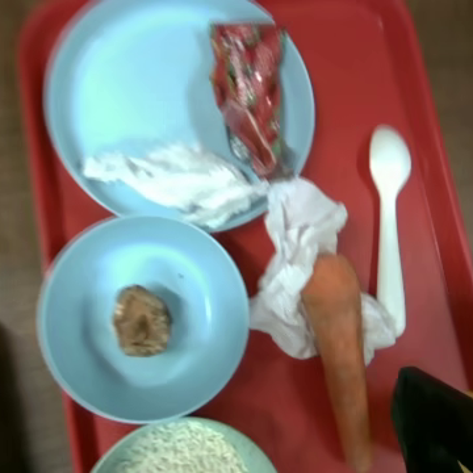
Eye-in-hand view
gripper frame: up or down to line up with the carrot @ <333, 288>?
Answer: down
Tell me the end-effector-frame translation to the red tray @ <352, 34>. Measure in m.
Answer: right: 0.131 / up: 0.069 / forward: 0.304
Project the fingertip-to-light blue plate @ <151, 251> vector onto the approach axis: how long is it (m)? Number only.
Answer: 0.184
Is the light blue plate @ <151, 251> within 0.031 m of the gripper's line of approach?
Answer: No.
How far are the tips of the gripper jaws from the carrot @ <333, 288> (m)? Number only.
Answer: 0.197
